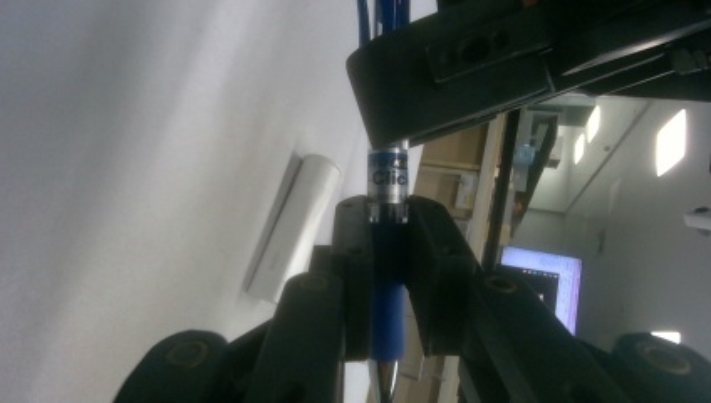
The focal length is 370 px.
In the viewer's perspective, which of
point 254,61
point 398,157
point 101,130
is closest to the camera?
point 398,157

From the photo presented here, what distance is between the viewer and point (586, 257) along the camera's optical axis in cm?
281.2

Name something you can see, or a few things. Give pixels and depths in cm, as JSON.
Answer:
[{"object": "pen", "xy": [388, 252], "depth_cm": 8.7}]

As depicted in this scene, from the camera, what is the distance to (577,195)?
2877 mm

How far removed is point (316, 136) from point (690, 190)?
9.107ft

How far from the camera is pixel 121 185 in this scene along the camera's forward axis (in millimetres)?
122

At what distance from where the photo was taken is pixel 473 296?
0.063m

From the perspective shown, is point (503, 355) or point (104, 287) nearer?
point (503, 355)

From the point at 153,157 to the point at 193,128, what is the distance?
0.072 ft

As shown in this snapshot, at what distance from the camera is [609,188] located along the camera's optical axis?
108.89 inches

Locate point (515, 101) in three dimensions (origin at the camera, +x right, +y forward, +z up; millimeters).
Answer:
(34, 77, 21)

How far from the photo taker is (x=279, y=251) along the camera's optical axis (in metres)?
0.199

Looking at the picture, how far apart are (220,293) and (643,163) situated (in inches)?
124.21

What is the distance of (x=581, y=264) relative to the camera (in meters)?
2.799

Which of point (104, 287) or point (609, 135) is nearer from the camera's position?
point (104, 287)

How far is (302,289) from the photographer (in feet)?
0.207

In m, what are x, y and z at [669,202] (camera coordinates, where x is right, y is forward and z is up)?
(1.982, 2.277, -0.006)
